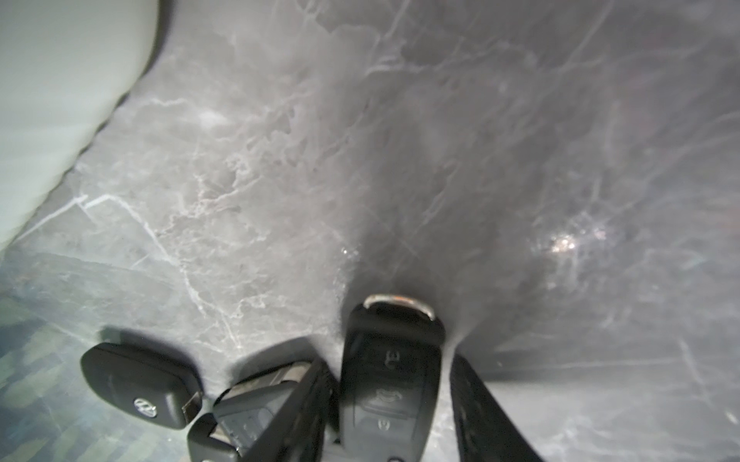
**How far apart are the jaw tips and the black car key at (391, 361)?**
Approximately 20 mm.

